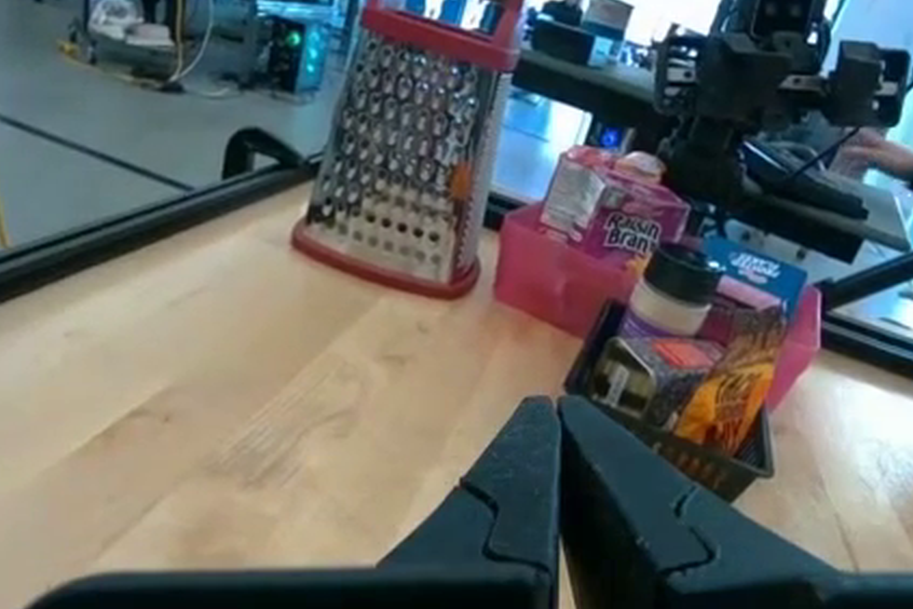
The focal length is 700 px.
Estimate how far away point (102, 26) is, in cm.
384.4
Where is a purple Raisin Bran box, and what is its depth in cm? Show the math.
Position in the image: (616, 214)
Edges: (591, 256), (633, 173)
Span in pixels = sqrt((633 - 591)^2 + (256 - 173)^2) = 93 px
True span ≈ 7.0 cm
Distance = focal length * true span / span in pixels = 700 * 7.0 / 93 = 52.7 cm
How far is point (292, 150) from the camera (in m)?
0.682
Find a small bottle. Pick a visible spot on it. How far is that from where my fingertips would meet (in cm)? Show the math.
Where the fingertips would meet: at (549, 420), depth ≈ 11.0 cm
Small bottle: at (678, 283), depth ≈ 41.5 cm
Forward = object depth - fingertip depth = 41.5 - 11.0 = 30.5 cm
Right of the fingertips ≈ 10.5 cm
Down from the fingertips ≈ -2.8 cm
Distance = sqrt(forward^2 + right^2 + down^2) = sqrt(30.5^2 + 10.5^2 + (-2.8)^2) = 32.4 cm
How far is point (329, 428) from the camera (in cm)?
36.3
